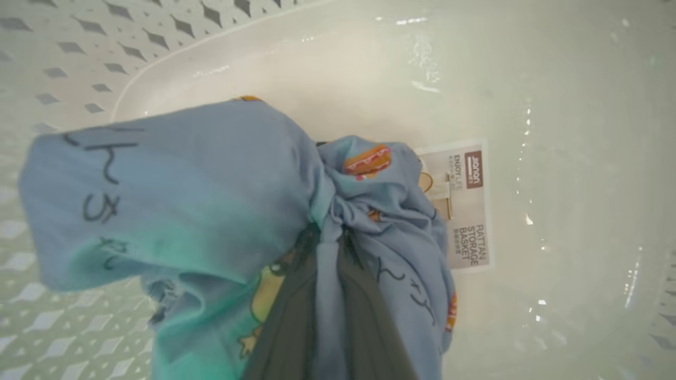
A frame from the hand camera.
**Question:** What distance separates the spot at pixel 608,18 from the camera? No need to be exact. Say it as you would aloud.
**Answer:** twelve centimetres

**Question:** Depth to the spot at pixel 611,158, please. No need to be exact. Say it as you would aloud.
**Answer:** fourteen centimetres

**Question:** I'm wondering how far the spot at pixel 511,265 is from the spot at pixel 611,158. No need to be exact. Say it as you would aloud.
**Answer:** eight centimetres

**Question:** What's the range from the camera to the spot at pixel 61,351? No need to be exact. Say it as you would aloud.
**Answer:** eleven centimetres

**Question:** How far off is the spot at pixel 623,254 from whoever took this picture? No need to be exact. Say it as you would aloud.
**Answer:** fifteen centimetres

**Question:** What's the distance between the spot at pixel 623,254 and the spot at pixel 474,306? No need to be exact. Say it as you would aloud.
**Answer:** nine centimetres

